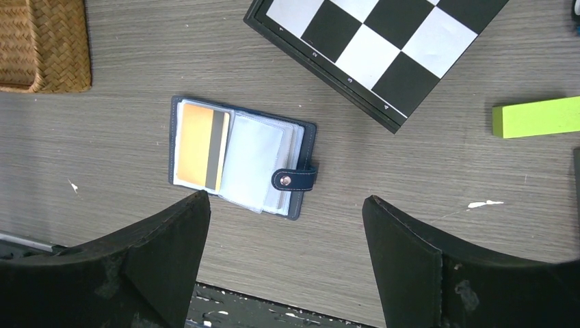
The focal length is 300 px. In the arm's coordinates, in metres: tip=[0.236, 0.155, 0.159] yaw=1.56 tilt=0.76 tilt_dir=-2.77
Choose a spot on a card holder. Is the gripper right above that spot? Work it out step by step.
Card holder: at (282, 150)
Going straight down, the gripper lands at: (339, 156)
Offset right in the picture ≈ -0.054 m
Offset up in the picture ≈ 0.004 m
Picture right, in the arm's axes = (cos(yaw), sin(yaw)) = (cos(1.56), sin(1.56)) = (0.011, 1.000)
Picture up, in the arm's axes = (-sin(yaw), cos(yaw)) = (-1.000, 0.011)
Move = offset right · picture right + offset up · picture up = -0.054 · (0.011, 1.000) + 0.004 · (-1.000, 0.011) = (-0.005, -0.054) m
Goal = tip + move = (0.236, 0.155) + (-0.005, -0.054) = (0.231, 0.101) m
Distance to move = √((-0.005)² + (-0.054)²) = 0.054 m
Lined up (within 0.02 m)? 0.054 ≥ 0.02, so no
